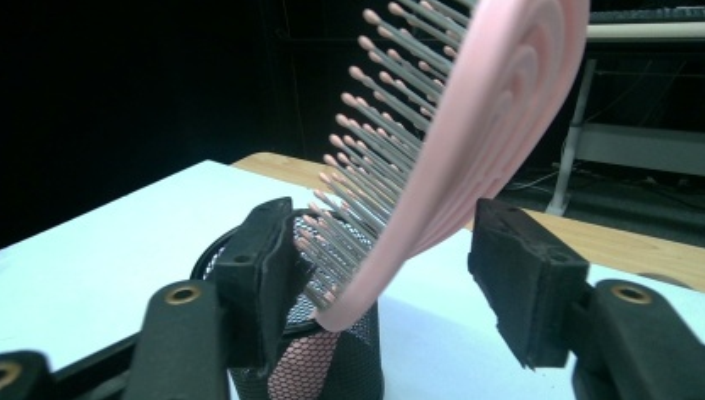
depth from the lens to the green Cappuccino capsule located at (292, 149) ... No green Cappuccino capsule in this image
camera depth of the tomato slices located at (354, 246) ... Not in the image
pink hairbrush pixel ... (468, 126)
